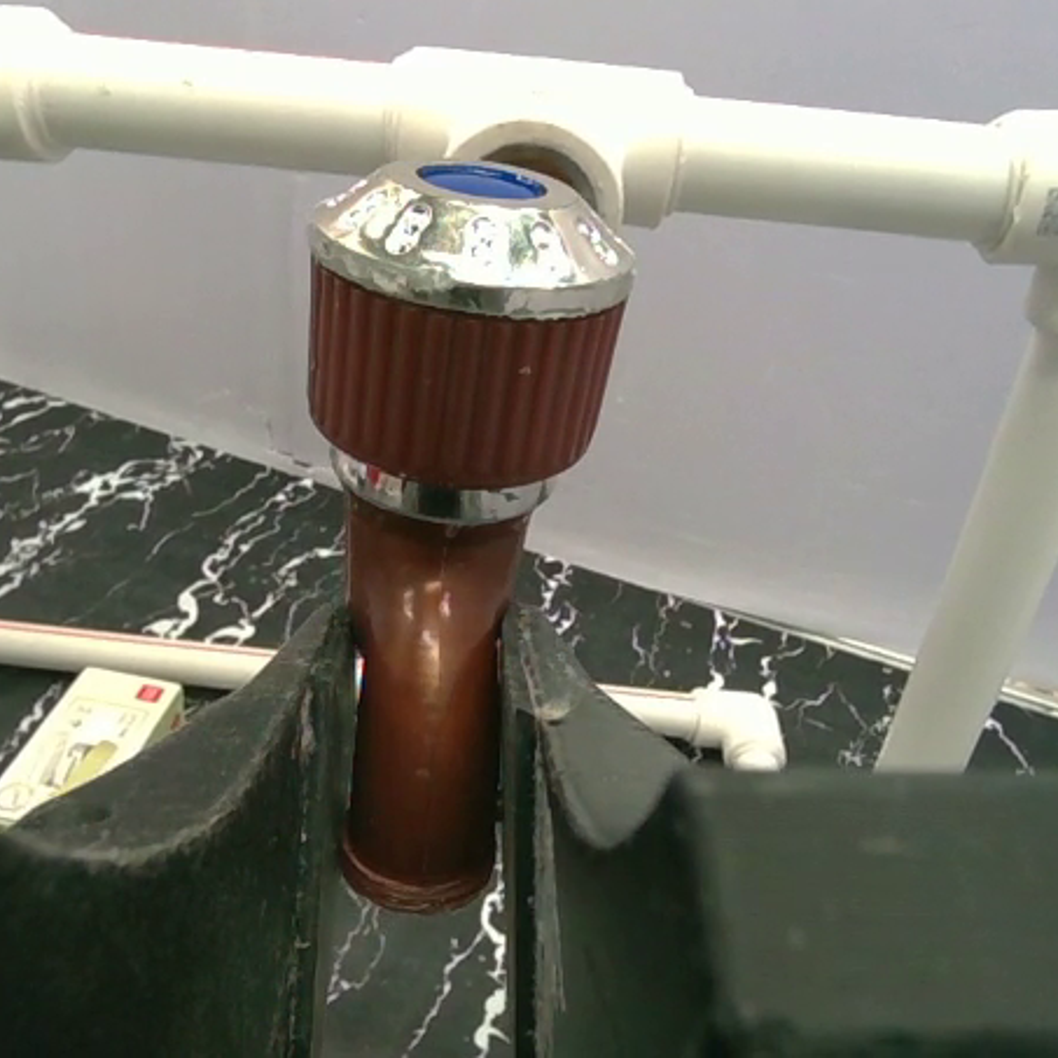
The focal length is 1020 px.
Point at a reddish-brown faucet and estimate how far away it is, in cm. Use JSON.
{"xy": [475, 265], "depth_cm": 10.4}
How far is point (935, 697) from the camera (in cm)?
30.8
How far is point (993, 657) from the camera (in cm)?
29.3
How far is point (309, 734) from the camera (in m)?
0.104
